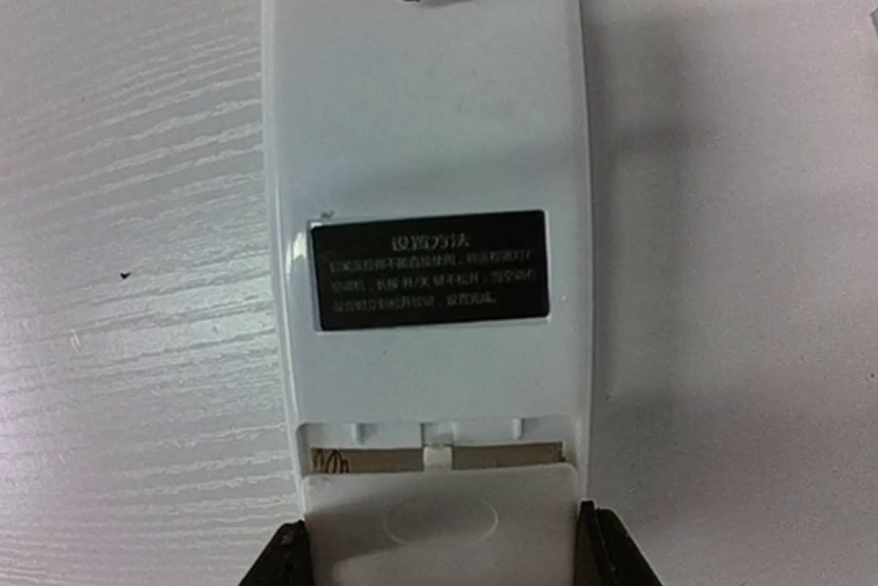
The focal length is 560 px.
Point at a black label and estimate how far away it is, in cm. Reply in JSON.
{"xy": [471, 267], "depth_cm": 8.8}
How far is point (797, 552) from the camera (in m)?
0.108
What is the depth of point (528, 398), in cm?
9.0
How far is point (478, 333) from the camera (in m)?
0.089
